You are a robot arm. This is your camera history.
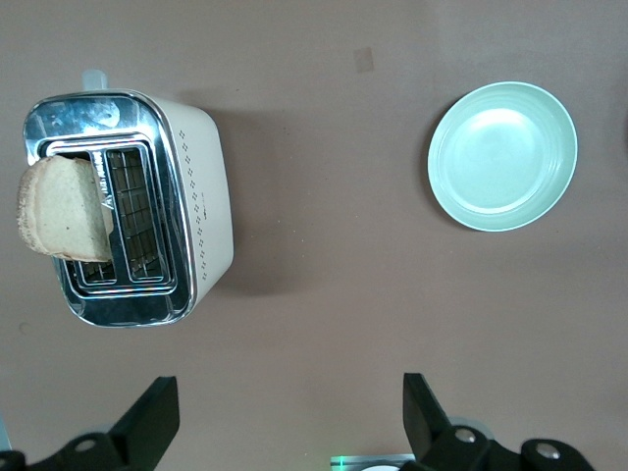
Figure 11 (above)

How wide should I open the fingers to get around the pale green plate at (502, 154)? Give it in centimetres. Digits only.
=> 20.3
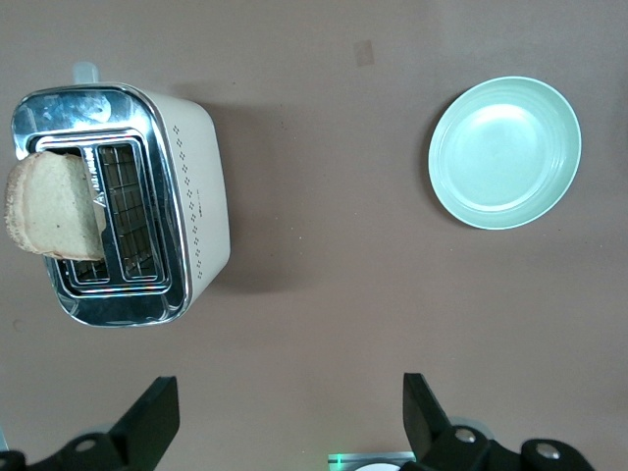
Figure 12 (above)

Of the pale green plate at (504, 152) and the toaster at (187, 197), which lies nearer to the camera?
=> toaster
